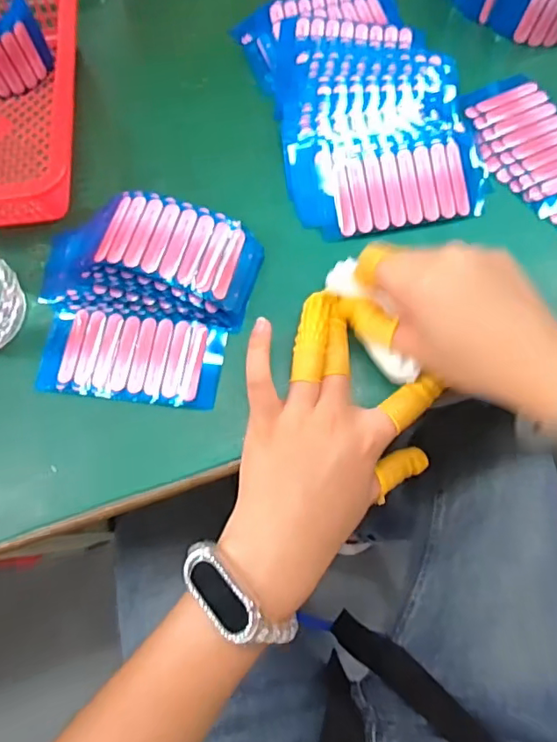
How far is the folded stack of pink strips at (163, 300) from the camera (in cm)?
35.1
